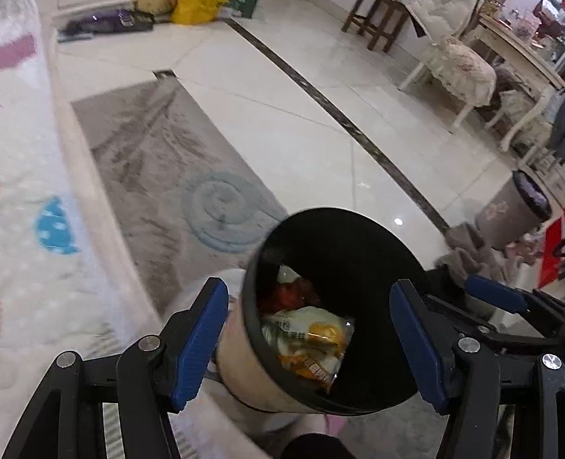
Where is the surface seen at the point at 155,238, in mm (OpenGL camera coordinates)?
(-292, -24, -661)

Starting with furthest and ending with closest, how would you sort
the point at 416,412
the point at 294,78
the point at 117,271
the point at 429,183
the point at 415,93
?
1. the point at 415,93
2. the point at 294,78
3. the point at 429,183
4. the point at 416,412
5. the point at 117,271

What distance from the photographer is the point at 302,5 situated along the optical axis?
87.79 inches

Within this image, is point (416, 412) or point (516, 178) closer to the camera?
point (416, 412)

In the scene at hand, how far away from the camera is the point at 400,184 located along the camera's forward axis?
108.2 centimetres

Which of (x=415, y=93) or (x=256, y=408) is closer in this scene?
(x=256, y=408)

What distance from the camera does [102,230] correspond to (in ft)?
0.472

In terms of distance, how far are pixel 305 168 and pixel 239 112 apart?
1.058ft

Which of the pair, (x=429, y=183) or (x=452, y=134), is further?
(x=452, y=134)

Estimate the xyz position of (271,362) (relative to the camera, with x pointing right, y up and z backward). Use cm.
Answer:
(-0.9, -9.8, -21.1)

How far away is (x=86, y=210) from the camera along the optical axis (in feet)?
0.472

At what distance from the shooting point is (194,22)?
4.363 ft

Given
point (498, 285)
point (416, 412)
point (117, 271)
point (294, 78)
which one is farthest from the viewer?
point (294, 78)

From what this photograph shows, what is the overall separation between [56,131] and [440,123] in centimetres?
189.0

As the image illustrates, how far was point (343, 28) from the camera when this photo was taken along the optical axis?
2053mm

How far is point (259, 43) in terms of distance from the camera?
1421 mm

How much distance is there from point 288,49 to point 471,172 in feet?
3.973

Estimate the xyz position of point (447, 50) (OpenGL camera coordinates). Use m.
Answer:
(0.900, 0.992, -1.297)

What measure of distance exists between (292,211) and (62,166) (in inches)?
27.98

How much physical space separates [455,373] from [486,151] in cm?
210.8

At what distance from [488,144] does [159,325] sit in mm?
2273

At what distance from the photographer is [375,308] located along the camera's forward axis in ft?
1.147

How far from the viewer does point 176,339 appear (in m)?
0.081
